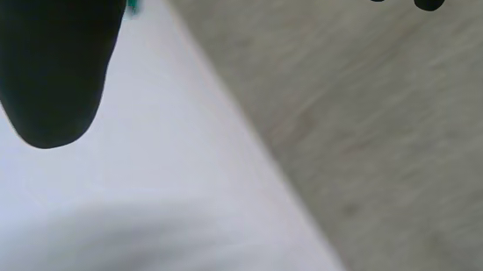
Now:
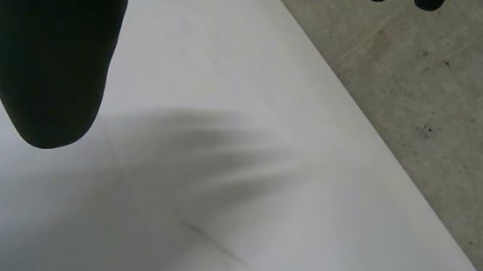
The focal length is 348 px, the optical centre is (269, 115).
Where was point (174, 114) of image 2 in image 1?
[39, 225]
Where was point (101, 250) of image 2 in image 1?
out of view
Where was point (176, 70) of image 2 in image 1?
[57, 170]
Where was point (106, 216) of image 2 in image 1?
out of view
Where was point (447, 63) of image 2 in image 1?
[367, 143]
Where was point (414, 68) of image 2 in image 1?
[337, 147]
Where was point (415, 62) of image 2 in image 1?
[339, 141]
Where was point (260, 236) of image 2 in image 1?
out of view
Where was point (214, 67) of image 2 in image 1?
[110, 160]
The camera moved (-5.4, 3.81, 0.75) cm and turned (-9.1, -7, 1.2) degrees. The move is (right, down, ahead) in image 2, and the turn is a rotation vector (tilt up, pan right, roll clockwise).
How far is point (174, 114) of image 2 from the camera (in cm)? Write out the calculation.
In image 1: (39, 225)
Lens distortion: small
Without the rotation = (39, 225) rotated by (9.1, 7, -1.2) degrees = (104, 165)
Disparity in x = 104 - 174 = -70 px
Pixels from centre = 104 - 269 = -165 px
Depth = (focal length · move right - pixels from centre · move ahead) / disparity = (348 · (-5.4) - (-165) · 0.75) / (-70) = (-1879.2 - (-123.75)) / (-70) = -1755.45 / (-70) = 25.1 cm
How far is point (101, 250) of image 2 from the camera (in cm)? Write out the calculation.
In image 1: out of view, so can't triangulate
Estimated depth ≈ 15.1 cm
